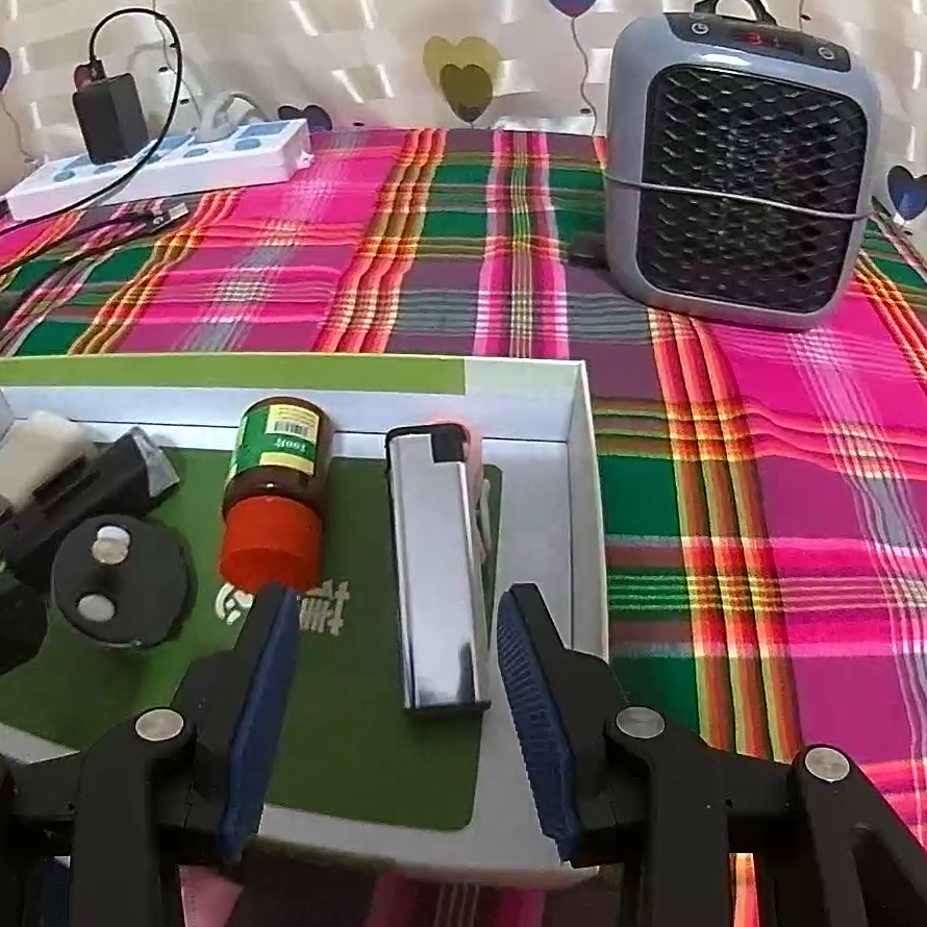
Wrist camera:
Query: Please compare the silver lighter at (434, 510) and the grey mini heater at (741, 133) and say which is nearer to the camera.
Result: silver lighter
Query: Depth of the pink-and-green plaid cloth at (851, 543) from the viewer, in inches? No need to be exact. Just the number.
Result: 7
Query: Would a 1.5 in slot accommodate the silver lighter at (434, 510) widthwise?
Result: Yep
